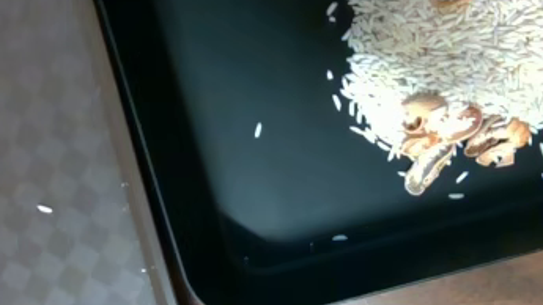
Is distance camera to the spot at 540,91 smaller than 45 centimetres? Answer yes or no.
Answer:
Yes
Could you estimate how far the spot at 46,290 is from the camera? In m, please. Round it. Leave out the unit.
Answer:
0.25
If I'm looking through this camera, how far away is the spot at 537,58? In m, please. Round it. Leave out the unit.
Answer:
0.21
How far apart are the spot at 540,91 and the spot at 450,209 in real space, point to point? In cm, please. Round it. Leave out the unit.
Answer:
6
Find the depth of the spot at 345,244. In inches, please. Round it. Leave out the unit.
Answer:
9
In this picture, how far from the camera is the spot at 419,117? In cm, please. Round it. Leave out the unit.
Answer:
22
